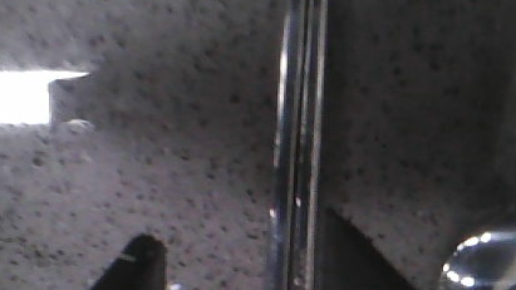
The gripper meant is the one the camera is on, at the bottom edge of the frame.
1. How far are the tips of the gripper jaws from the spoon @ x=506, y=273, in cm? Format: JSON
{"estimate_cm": 10.2}
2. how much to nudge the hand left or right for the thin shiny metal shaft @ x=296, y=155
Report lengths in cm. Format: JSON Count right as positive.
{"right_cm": 1.3}
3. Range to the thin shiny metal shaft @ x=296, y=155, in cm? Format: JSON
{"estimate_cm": 17.1}
